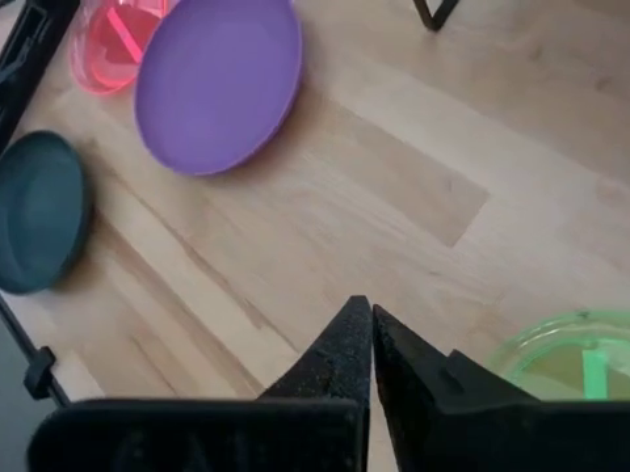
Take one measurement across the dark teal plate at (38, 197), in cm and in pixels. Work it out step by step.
Actual span ≈ 19.0 cm
Opposite edges: (19, 293), (51, 132)
Span in pixels = √((51 - 19)² + (293 - 132)²) = 164 px
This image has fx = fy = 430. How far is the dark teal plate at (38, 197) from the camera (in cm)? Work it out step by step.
Depth = focal length · actual span / span in pixels = 430 · 19.0 / 164 = 49.8 cm
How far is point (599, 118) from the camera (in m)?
0.280
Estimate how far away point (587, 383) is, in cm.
26.6
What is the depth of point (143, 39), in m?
0.475
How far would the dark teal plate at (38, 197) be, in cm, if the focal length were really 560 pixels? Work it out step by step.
Depth = focal length · actual span / span in pixels = 560 · 19.0 / 164 = 64.9 cm
